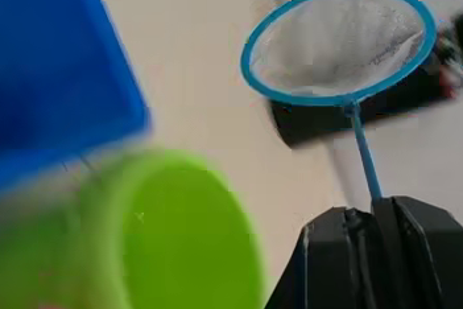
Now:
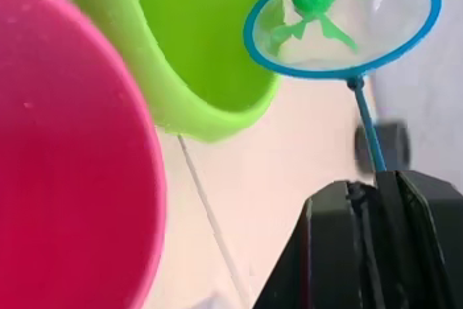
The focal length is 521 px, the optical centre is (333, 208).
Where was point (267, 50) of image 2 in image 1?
moved
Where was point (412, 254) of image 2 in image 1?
on the gripper
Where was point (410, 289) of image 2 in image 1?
on the gripper
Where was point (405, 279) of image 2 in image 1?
on the gripper
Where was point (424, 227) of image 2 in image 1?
on the gripper
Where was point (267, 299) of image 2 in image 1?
on the gripper
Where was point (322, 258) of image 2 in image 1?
on the gripper
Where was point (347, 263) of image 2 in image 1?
on the gripper
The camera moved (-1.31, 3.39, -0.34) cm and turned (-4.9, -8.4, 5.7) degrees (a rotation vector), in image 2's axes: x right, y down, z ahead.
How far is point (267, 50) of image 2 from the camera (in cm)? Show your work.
Same point in image 1: it moved, so can't triangulate
Depth by eye ~ 18.9 cm
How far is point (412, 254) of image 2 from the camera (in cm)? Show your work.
Same point in image 1: it moves with the camera, so can't triangulate
Depth by eye ~ 7.0 cm
